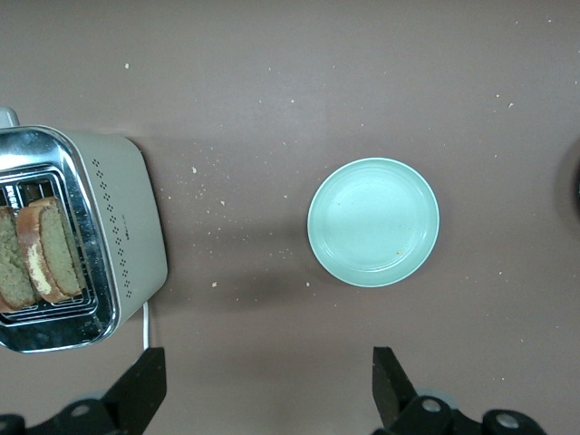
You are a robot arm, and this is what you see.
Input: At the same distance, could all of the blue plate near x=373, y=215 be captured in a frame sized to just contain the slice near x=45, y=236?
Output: no
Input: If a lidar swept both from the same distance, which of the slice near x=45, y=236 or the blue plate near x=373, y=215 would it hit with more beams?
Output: the blue plate
